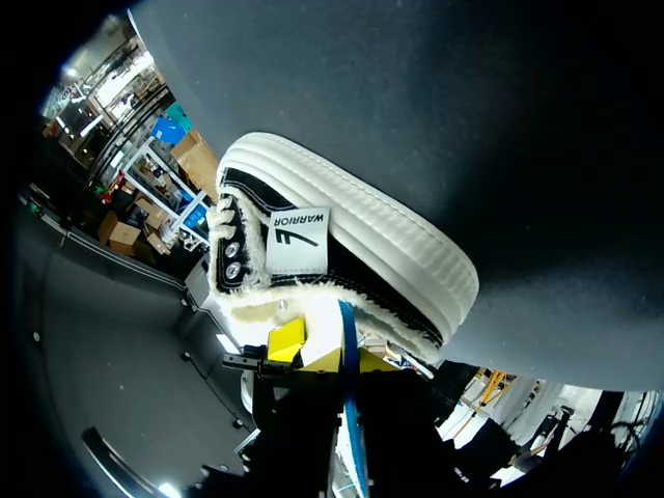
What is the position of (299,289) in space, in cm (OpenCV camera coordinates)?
(-2.3, 1.3, 10.6)

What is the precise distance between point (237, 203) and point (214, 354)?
12.766 ft

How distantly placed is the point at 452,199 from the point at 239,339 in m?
3.946

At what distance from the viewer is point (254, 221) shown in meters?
0.131

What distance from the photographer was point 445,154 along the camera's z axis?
6.2cm

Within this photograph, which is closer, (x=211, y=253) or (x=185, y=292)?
(x=211, y=253)

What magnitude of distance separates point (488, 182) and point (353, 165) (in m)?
0.072

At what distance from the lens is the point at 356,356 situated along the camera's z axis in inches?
3.44

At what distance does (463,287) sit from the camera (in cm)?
10.0

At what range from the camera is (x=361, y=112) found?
72 mm

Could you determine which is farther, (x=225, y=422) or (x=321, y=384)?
(x=225, y=422)

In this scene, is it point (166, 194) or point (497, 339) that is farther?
point (166, 194)

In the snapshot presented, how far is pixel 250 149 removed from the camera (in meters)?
0.135

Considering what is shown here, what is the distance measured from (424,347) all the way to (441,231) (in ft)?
0.192

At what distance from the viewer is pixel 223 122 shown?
0.188 metres

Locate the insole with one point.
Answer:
(347, 330)

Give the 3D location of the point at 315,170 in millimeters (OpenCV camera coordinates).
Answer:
(-18, -56, 121)

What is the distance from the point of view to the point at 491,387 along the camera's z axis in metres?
2.141
